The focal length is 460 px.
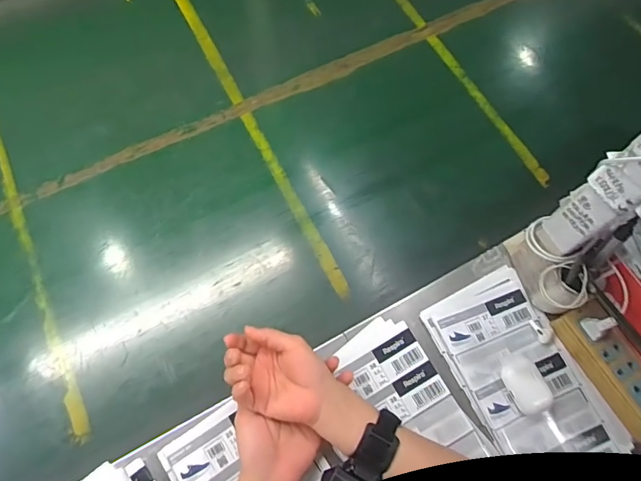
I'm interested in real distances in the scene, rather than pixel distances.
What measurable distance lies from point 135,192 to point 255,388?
1.087ft

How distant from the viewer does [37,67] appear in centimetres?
72.3

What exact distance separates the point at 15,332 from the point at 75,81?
0.388 meters

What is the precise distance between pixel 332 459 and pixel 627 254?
1.274 ft

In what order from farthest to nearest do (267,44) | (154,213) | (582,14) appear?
(267,44) > (582,14) > (154,213)

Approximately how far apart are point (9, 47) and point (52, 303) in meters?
0.444

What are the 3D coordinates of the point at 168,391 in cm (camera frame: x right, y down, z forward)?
(-18.1, 17.8, 54.6)

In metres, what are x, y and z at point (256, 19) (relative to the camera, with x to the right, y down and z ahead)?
(-0.156, -0.536, 1.121)

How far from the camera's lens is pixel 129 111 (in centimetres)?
70.3

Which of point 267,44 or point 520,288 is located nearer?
point 520,288

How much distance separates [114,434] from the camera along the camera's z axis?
0.525m

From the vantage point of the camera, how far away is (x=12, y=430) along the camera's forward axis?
0.521m

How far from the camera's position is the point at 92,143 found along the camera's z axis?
26.48 inches

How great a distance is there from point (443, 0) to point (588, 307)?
0.977 metres

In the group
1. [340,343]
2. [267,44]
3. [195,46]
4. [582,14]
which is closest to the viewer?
[340,343]

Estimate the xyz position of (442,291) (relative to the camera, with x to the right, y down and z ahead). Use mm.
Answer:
(156, 65, 588)

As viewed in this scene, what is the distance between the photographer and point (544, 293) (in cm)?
54.2

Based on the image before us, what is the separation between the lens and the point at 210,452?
1.613 ft

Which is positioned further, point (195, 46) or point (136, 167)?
point (195, 46)

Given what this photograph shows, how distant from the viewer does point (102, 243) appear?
2.012ft

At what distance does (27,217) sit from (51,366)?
21.2 centimetres

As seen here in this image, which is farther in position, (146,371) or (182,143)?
(182,143)

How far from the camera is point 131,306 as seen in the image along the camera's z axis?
1.932 ft
